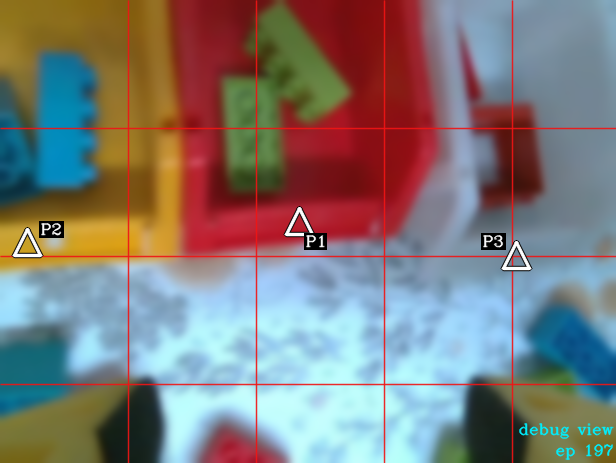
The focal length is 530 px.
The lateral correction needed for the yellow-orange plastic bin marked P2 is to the left.
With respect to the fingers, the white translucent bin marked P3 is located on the right.
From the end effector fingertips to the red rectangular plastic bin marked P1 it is 17.9 cm.
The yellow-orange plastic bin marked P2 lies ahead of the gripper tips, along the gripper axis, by 13.3 cm.
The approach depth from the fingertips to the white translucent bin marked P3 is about 20.3 cm.
